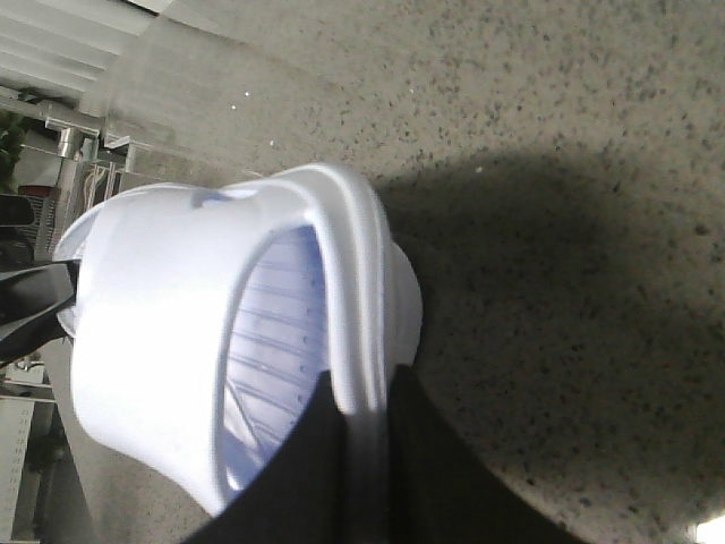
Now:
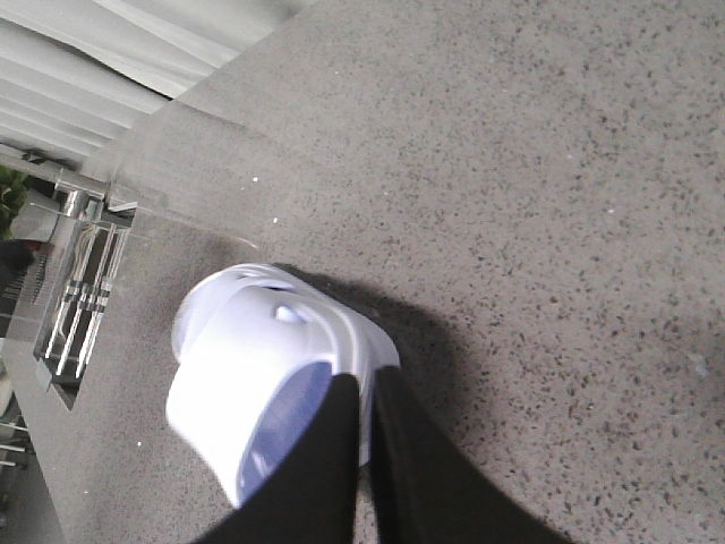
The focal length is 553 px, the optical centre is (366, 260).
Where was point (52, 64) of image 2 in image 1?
out of view
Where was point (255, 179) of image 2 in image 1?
[247, 94]
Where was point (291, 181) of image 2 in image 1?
[289, 91]
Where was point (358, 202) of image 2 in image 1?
[374, 107]
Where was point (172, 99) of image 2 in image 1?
[158, 14]
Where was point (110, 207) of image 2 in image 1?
[106, 145]
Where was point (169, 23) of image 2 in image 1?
out of view
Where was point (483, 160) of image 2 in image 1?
[561, 19]
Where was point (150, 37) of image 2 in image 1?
out of view
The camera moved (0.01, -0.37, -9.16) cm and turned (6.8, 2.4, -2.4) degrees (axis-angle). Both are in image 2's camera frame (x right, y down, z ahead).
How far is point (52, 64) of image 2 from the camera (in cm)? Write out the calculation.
In image 1: out of view, so can't triangulate
Estimated depth ~ 90.0 cm
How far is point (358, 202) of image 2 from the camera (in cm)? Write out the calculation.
In image 1: (374, 107)
Lens distortion: small
Without the rotation = (374, 107) rotated by (-6.8, -2.4, 2.4) degrees = (356, 176)
Parallax in y = 176 - 202 = -26 px
Pixels from centre = 176 - 260 = -84 px
Depth = (focal length * move down - pixels from centre * move ahead) / parallax = (553 * (-0.37) - (-84) * (-9.16)) / (-26) = (-204.61 - 769.44) / (-26) = -974.05 / (-26) = 37.5 cm
